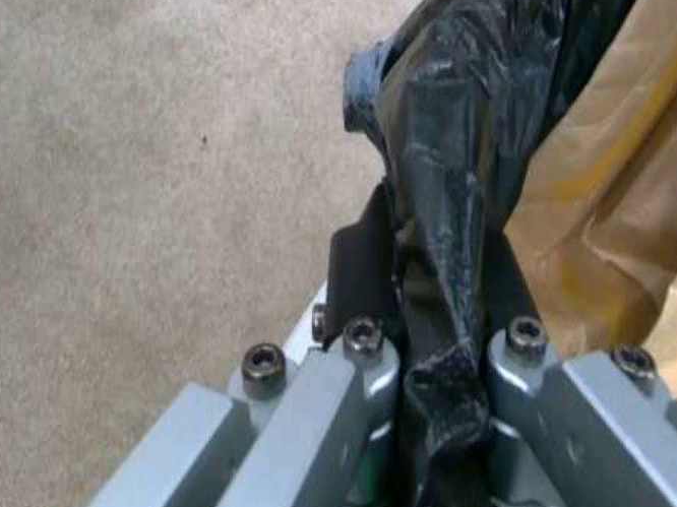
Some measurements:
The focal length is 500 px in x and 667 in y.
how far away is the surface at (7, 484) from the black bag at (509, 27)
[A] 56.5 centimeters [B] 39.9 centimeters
B
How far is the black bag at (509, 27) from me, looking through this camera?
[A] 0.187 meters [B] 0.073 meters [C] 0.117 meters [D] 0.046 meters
C
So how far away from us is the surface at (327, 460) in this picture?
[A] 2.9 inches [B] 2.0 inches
A
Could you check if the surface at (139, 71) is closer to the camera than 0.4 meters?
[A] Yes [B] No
B
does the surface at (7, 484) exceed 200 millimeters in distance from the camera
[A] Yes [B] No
A
